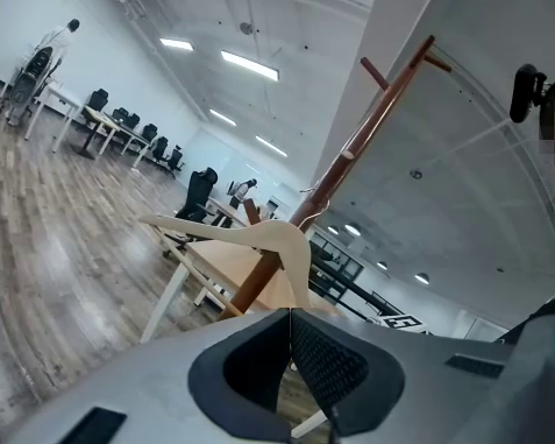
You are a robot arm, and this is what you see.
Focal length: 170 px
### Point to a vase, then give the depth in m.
No vase visible

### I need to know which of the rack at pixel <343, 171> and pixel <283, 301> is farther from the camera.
pixel <283, 301>

